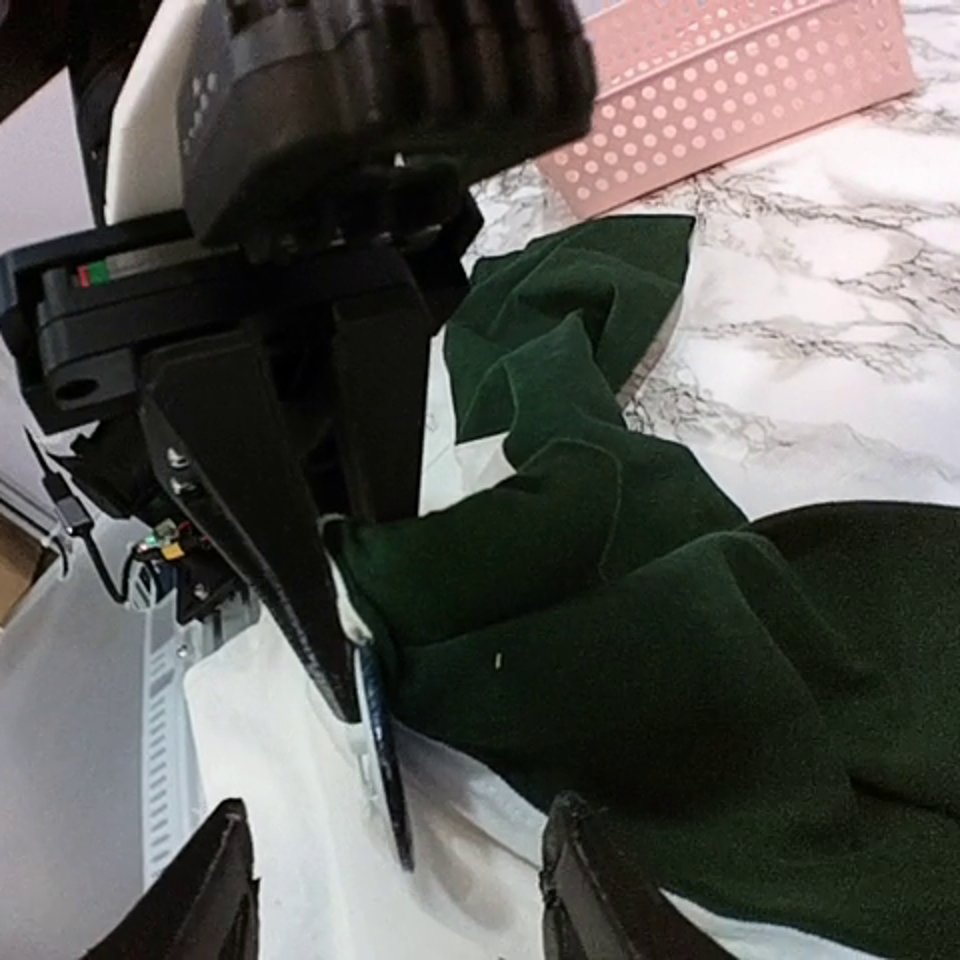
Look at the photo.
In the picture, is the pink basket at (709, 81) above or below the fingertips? above
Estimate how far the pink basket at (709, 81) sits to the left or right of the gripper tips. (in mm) 198 right
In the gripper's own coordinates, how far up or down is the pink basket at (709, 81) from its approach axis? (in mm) 167 up
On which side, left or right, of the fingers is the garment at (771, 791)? right
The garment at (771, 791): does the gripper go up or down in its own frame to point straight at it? down
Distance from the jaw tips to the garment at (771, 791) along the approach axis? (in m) 0.035
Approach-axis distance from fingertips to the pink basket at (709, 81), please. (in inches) 13.7
